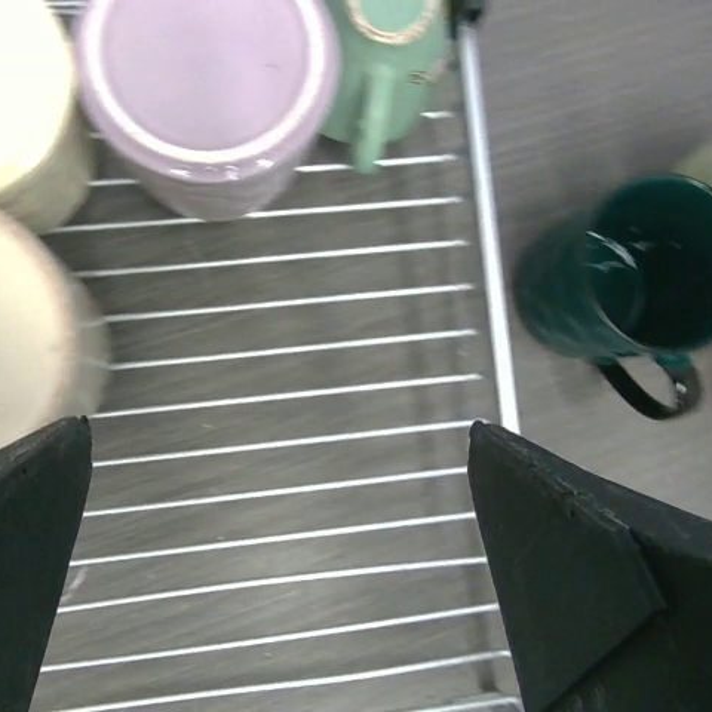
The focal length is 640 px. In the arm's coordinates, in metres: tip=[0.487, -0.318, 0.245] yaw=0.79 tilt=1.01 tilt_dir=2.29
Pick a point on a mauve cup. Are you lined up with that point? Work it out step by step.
Mauve cup: at (208, 73)
Where the gripper would land if it went straight down: (245, 441)
Offset right in the image ~ -0.021 m
Offset up in the image ~ 0.140 m
Image right, in the arm's axes = (cos(yaw), sin(yaw)) = (cos(0.79), sin(0.79)) = (0.704, 0.710)
Image up, in the arm's axes = (-sin(yaw), cos(yaw)) = (-0.710, 0.704)
Move = offset right * image right + offset up * image up = -0.021 * (0.704, 0.710) + 0.140 * (-0.710, 0.704) = (-0.114, 0.084) m
Target = tip + move = (0.487, -0.318) + (-0.114, 0.084) = (0.373, -0.234) m
Length of the move = sqrt((-0.114)**2 + 0.084**2) = 0.142 m
Lined up (within 0.02 m)? 0.142 >= 0.02, so no
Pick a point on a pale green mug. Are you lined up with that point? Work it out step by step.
Pale green mug: at (392, 30)
Where the gripper would land if it went straight down: (245, 441)
Offset right in the image ~ 0.058 m
Offset up in the image ~ 0.176 m
Image right, in the arm's axes = (cos(yaw), sin(yaw)) = (cos(0.79), sin(0.79)) = (0.704, 0.710)
Image up, in the arm's axes = (-sin(yaw), cos(yaw)) = (-0.710, 0.704)
Move = offset right * image right + offset up * image up = 0.058 * (0.704, 0.710) + 0.176 * (-0.710, 0.704) = (-0.084, 0.165) m
Target = tip + move = (0.487, -0.318) + (-0.084, 0.165) = (0.403, -0.153) m
Length of the move = sqrt((-0.084)**2 + 0.165**2) = 0.185 m
Lined up (within 0.02 m)? 0.185 >= 0.02, so no
